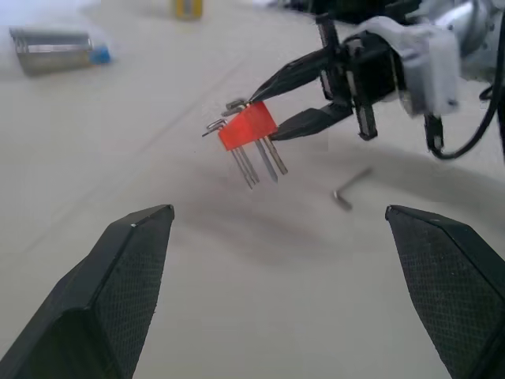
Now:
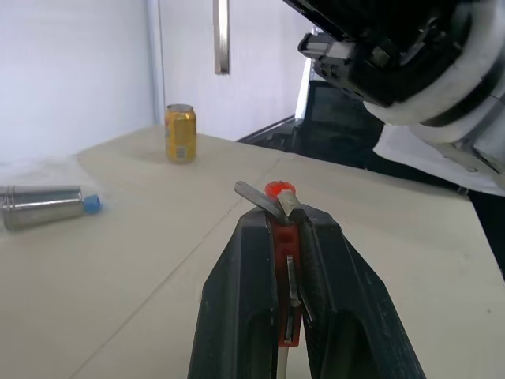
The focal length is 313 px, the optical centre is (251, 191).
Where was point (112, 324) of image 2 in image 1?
[134, 147]
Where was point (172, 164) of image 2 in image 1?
[178, 21]
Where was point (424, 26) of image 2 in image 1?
moved
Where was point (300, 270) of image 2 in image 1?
on the gripper
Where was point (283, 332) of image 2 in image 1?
on the gripper
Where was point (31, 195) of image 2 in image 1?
[41, 38]
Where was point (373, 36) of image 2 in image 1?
moved
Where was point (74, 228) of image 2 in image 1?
[88, 74]
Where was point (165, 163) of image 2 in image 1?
[170, 20]
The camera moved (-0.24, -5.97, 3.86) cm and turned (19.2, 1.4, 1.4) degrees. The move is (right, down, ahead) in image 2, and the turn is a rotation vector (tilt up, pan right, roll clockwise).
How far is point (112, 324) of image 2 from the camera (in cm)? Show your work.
Match in image 1: (134, 147)
Lens distortion: small
With the camera's turn undone = (134, 147) rotated by (-19.2, -1.4, -1.4) degrees = (124, 256)
Shift in y = 256 - 324 = -68 px
Pixels from centre = 256 - 191 = 65 px
Depth = (focal length * move down - pixels from centre * move ahead) / shift = (313 * (-5.97) - 65 * 3.86) / (-68) = (-1868.61 - 250.9) / (-68) = -2119.51 / (-68) = 31.2 cm
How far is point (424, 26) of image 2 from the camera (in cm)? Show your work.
Match in image 1: it moved, so can't triangulate
Depth by eye ~ 11.9 cm
